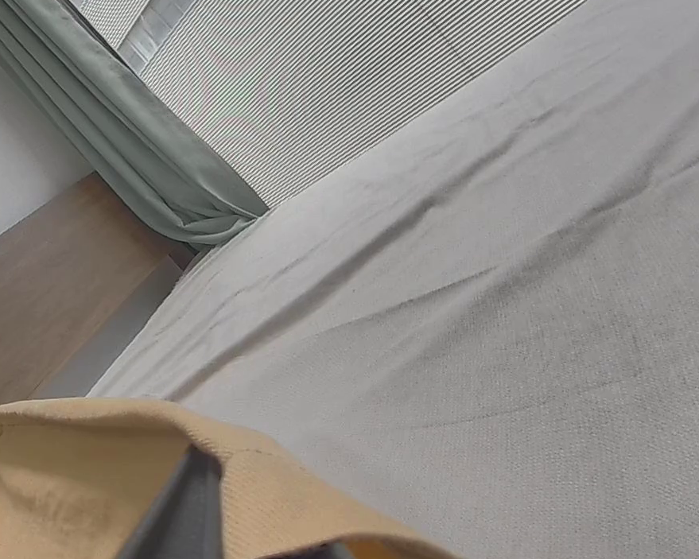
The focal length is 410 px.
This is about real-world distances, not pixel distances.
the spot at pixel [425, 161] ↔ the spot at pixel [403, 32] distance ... 19.3 inches
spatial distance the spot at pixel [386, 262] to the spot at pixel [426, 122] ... 19.4 inches
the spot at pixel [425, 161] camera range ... 26.7 inches
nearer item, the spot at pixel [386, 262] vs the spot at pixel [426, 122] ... The spot at pixel [386, 262]
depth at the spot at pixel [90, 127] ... 41.4 inches
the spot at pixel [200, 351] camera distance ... 25.9 inches
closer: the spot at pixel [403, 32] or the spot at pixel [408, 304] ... The spot at pixel [408, 304]
